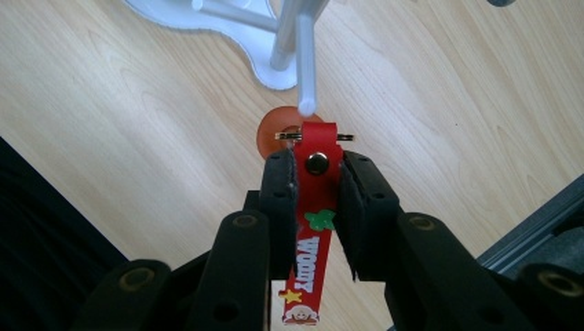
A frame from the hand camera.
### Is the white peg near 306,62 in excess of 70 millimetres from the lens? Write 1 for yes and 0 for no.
1

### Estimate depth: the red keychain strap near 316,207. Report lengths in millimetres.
98 millimetres

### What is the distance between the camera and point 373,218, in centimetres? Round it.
8 centimetres

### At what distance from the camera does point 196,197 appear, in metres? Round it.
0.33 metres

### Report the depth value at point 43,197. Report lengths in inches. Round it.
13 inches

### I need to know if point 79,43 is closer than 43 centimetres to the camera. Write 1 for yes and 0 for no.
1

